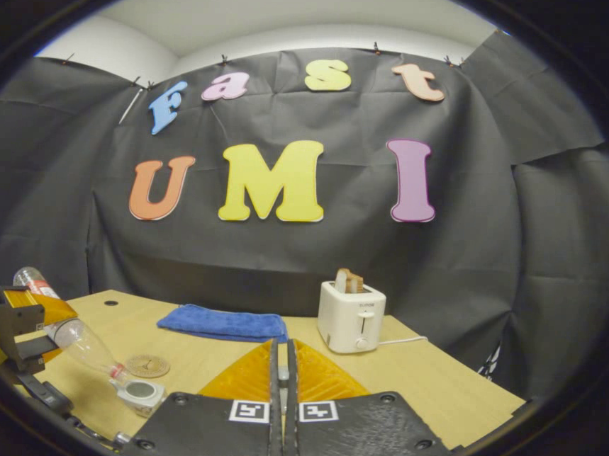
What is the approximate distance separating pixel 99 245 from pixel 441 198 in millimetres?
1371

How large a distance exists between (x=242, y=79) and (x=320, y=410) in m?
1.248

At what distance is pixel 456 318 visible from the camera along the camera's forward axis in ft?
1.791

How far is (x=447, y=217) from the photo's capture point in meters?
0.584

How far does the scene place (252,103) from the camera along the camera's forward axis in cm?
81.2

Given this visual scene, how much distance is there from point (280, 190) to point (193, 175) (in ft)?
1.161

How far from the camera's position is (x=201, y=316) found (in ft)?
1.878

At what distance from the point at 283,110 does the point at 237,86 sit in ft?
1.107

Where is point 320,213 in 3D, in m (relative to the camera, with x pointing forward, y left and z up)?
(0.683, -0.049, 0.049)

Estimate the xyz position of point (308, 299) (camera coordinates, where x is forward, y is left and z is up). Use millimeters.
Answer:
(673, -13, -250)

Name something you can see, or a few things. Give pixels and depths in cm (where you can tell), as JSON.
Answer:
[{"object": "open teapot", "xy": [141, 396]}, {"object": "blue cloth", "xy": [222, 323], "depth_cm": 54.9}, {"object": "toaster", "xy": [352, 318], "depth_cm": 42.7}]

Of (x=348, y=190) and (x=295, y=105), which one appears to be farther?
(x=295, y=105)

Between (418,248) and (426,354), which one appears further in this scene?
(418,248)

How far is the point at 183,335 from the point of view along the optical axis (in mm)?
464

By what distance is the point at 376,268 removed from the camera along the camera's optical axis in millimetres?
646

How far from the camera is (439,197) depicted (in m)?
0.592

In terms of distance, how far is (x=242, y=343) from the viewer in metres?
0.474

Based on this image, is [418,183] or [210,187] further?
[210,187]
